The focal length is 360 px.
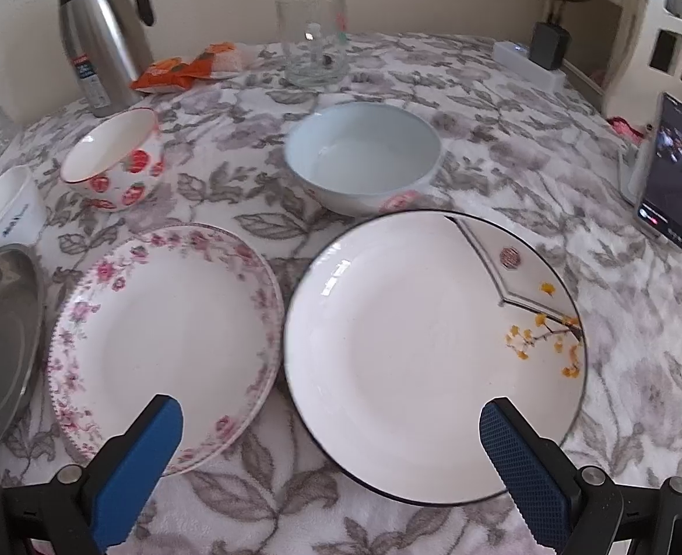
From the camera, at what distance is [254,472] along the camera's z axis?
0.581 ft

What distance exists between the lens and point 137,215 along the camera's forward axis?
29.5 cm

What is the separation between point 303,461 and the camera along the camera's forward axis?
0.592 ft

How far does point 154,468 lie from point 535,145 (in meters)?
0.403

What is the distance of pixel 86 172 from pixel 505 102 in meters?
0.485

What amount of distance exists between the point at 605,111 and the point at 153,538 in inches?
26.06

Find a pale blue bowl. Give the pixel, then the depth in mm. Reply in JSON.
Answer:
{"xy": [362, 155], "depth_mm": 278}

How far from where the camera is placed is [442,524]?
0.509ft

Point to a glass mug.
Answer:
(313, 38)

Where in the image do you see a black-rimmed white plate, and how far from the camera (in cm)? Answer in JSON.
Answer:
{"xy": [430, 355], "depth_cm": 21.1}

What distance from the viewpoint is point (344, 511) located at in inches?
6.44

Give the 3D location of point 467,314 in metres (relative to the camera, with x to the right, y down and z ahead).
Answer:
(0.083, 0.024, 0.224)

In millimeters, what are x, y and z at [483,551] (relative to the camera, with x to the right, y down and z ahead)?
(81, 149, 143)

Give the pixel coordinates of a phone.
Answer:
[672,170]

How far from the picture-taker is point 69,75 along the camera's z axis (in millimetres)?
469

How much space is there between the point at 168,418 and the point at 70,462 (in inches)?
7.27

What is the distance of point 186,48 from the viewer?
49.9cm

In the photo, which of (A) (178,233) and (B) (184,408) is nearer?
(B) (184,408)

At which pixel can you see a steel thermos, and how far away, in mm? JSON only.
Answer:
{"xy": [104, 38], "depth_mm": 337}

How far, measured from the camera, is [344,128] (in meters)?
0.280

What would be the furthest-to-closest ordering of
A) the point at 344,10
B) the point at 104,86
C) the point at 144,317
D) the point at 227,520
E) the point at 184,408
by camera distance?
the point at 104,86 > the point at 344,10 > the point at 144,317 > the point at 184,408 > the point at 227,520

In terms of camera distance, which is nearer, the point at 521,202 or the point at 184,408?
the point at 184,408

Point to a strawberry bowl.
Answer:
(115, 159)
